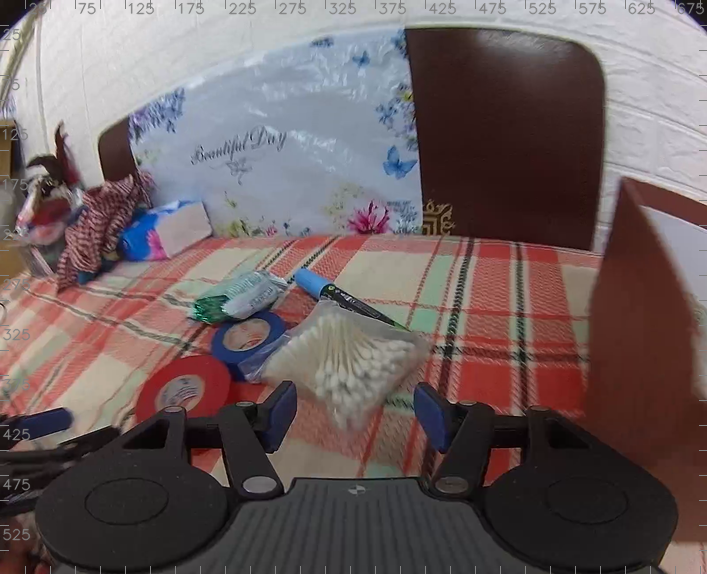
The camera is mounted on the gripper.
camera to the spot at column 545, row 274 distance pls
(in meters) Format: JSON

{"estimate_m": 0.265}

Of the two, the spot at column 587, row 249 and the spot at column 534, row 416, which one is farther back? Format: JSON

{"estimate": "spot at column 587, row 249"}

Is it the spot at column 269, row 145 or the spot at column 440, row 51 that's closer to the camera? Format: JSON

{"estimate": "spot at column 440, row 51"}

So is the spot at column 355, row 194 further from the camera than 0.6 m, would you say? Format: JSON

{"estimate": false}

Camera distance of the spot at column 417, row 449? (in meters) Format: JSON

{"estimate_m": 0.161}

